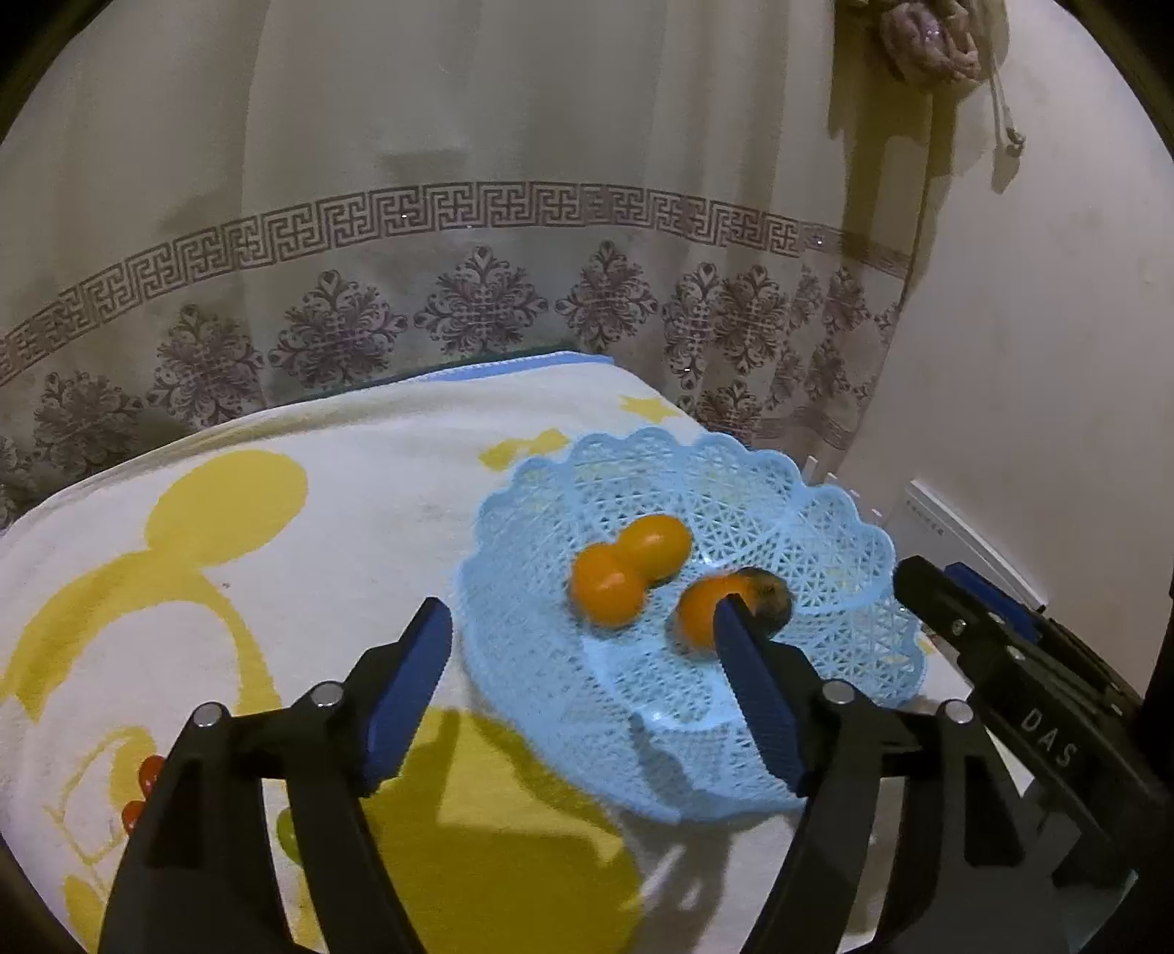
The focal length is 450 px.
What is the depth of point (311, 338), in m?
0.370
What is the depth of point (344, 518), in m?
0.262
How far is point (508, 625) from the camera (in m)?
0.179
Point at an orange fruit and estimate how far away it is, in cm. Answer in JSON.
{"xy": [605, 588], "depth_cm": 20.0}
